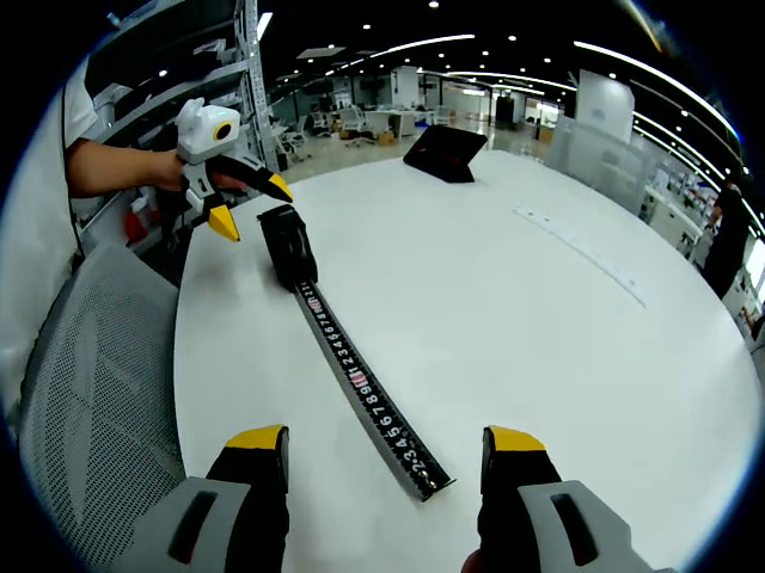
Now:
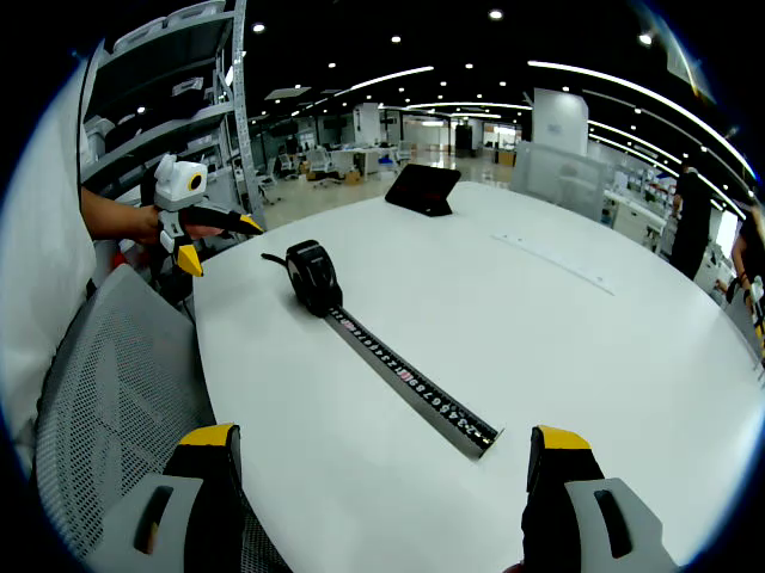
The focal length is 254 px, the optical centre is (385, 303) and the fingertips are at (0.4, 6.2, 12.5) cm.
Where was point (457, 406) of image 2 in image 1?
[409, 433]
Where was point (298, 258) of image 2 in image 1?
[273, 223]
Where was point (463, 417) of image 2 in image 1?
[413, 448]
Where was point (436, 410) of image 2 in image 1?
[382, 432]
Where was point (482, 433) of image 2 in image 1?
[430, 474]
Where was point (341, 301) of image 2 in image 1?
[313, 274]
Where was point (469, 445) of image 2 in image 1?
[411, 486]
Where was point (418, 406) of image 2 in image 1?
[365, 421]
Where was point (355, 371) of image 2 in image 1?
[309, 363]
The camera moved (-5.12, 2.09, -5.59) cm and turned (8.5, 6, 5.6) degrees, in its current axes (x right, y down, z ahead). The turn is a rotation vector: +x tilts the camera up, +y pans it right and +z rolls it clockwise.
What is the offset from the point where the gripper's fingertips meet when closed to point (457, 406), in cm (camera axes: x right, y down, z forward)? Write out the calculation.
Same point in image 1: (409, 433)
Lens distortion: small
Without the rotation = (409, 433) rotated by (-8.5, -6, -5.6) degrees = (399, 482)
Parallax in y = 482 − 406 = 76 px
Pixels from centre = 482 − 303 = 179 px
Depth = (focal length × move down − pixels from centre × move ahead) / parallax = (254 × 2.09 − 179 × (-5.59)) / 76 = (530.86 − (-1000.61)) / 76 = 1531.47 / 76 = 20.2 cm
Right of the camera ≈ 6.2 cm
Down from the camera ≈ 8.9 cm
Offset = (right, down, depth) − fingertips = (6.2, 8.9, 20.2) − (0.4, 6.2, 12.5) = (5.8, 2.7, 7.7) cm
Would closing now pinch that exact spot? no
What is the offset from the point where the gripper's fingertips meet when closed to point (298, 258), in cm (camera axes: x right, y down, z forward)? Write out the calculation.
Same point in image 1: (273, 223)
Lens distortion: too large to triangulate
Estimated depth ≈ 29.3 cm
Right of the camera ≈ -10.7 cm
Down from the camera ≈ -5.5 cm
Offset = (right, down, depth) − fingertips = (-10.7, -5.5, 29.3) − (0.4, 6.2, 12.5) = (-11.1, -11.7, 16.8) cm
Would closing now pinch that exact spot? no
